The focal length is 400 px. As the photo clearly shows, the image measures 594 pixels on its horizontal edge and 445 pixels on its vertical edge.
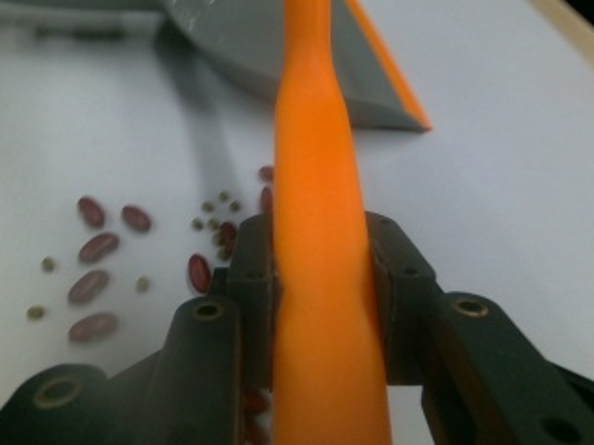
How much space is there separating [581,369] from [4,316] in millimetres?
226

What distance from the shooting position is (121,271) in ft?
0.513

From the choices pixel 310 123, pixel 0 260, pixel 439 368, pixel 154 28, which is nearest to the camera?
pixel 439 368

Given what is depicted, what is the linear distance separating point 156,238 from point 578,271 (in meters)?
0.201

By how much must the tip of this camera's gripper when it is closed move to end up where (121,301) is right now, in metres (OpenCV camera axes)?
(-0.070, 0.024, 0.037)

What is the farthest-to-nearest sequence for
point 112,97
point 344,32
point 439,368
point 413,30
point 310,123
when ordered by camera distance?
point 413,30, point 344,32, point 112,97, point 310,123, point 439,368

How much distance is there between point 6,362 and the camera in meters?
0.130

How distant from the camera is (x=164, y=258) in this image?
16.3cm

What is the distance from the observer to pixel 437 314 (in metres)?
0.071

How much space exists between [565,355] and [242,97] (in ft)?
0.660

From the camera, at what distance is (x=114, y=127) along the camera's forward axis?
199 mm

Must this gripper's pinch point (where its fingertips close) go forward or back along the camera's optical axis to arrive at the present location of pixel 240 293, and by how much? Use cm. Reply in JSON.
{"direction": "back", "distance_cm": 3.8}

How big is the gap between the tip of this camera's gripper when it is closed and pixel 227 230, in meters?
0.072

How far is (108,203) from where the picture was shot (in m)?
0.173

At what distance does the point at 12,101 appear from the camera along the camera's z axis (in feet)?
0.644

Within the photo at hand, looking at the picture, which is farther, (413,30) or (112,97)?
(413,30)

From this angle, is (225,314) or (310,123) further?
(310,123)

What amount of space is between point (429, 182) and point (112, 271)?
0.162 metres

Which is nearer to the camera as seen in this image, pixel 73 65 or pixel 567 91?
pixel 73 65

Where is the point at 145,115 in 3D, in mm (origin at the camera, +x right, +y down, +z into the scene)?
(-80, -56, 208)

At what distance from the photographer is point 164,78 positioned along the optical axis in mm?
227

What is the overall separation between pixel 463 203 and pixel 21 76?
24.3 centimetres

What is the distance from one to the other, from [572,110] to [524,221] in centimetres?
12.9

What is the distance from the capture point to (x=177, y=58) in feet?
0.788

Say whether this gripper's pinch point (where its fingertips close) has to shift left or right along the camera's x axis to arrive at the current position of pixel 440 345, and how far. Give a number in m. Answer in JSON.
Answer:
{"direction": "right", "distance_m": 0.020}

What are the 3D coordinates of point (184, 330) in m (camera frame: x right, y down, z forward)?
(-0.018, 0.017, 0.064)

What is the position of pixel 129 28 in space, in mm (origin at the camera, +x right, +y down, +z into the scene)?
(-106, -122, 248)
